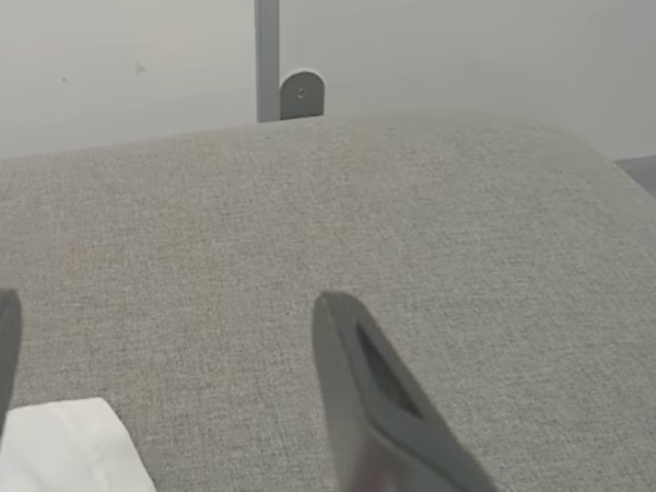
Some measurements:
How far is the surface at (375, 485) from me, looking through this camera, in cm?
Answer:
8.6 cm
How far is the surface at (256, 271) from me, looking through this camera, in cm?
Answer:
35.2 cm
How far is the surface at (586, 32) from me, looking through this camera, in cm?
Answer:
74.4 cm
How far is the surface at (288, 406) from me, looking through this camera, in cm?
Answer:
29.9 cm
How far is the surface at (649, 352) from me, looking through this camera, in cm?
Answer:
34.8 cm
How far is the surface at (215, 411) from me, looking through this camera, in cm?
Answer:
29.3 cm
